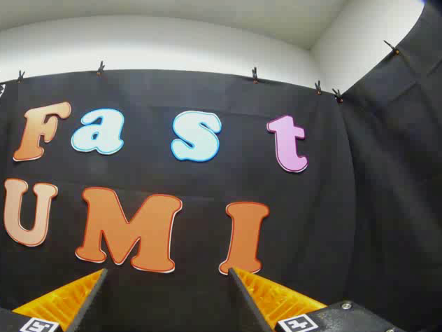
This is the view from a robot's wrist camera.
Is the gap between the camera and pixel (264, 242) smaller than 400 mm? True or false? False
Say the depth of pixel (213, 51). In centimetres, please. Approx. 190.5 cm
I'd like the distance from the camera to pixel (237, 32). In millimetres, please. Approx. 2104 mm
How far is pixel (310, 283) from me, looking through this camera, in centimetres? Approx. 70.9 cm
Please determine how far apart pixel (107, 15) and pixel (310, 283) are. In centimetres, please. Approx. 297.1 cm
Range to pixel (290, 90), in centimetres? Approx. 104.2 cm
